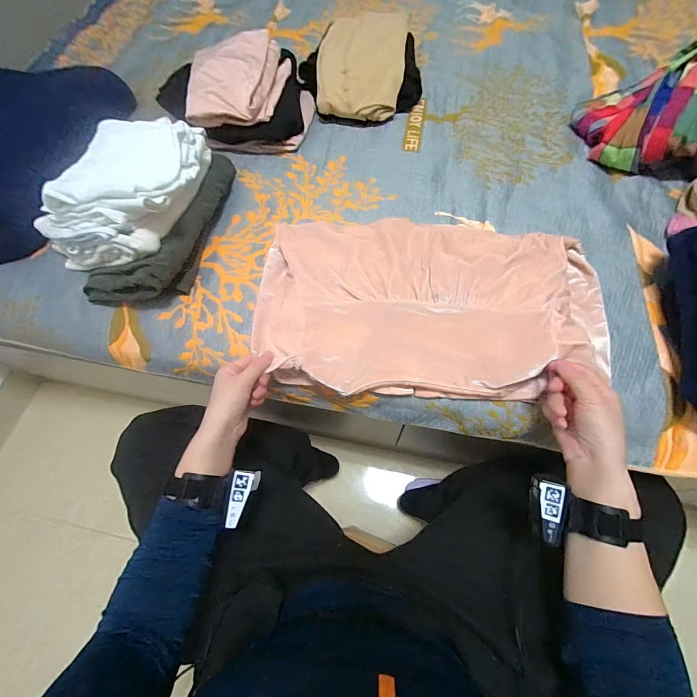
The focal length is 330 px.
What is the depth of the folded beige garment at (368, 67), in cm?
71.7
